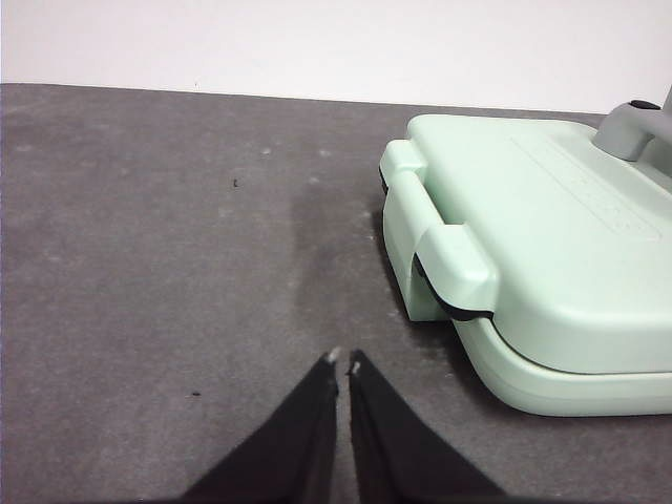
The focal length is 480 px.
How far is the griddle cover at pixel [546, 231] to the spot at [437, 28]? Give it in meters. Roughly 0.512m.
Work out whether the spot at [18, 74] or the griddle cover at pixel [546, 231] is the more distant one. The spot at [18, 74] is further.
What's the z-distance of the spot at [437, 28] from the camera? Give it in meters. It's 0.663m away.
